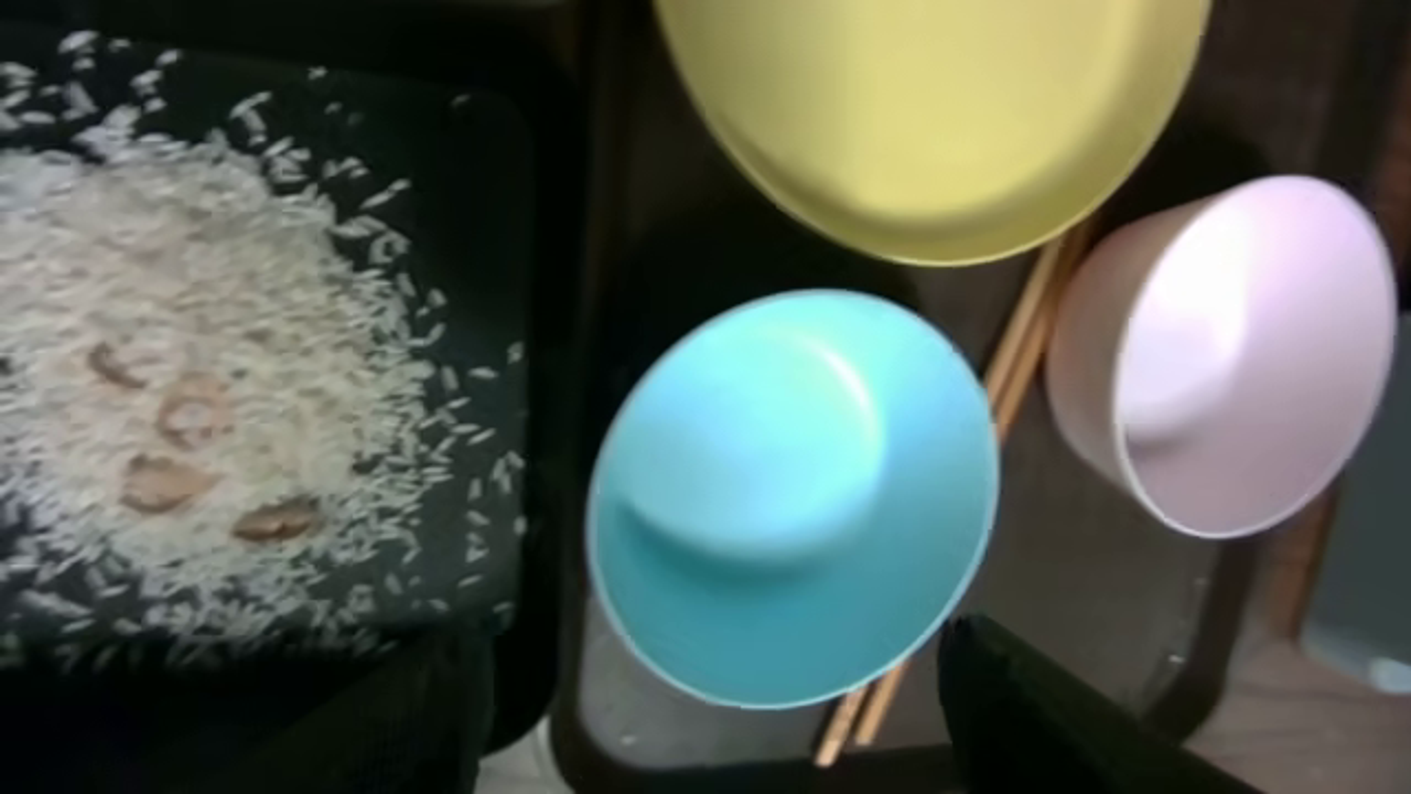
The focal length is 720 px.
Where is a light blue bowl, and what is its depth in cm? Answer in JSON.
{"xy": [796, 492], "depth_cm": 24.4}
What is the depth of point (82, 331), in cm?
17.7
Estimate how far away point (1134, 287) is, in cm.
21.8
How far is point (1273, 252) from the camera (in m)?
0.252
